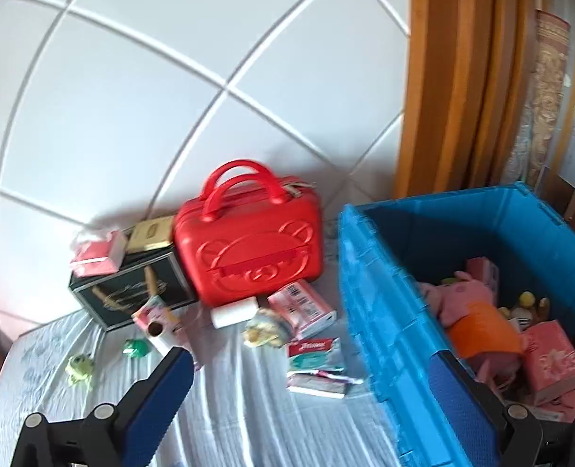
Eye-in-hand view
Find how much deeper the surface at (411, 44) is than the surface at (235, 426) in this image.
Around 10.7 cm, I think.
What's the depth to the surface at (368, 55)?
It's roughly 60.0 cm from the lens.
What distance is the tiled wall at (145, 91) from the camera at?
It's about 48.4 cm away.
How much distance lies between the tiled wall at (145, 91) and the surface at (368, 55), point to point?
Around 51.8 cm, point to point.
depth of the surface at (488, 94)
I'd say 61.0 cm.
From the camera's point of view, which is nearer: the surface at (64, 310) or the surface at (158, 412)?
the surface at (158, 412)
what is distance of the surface at (359, 133) to the camera
Somewhere near 73.4 cm.
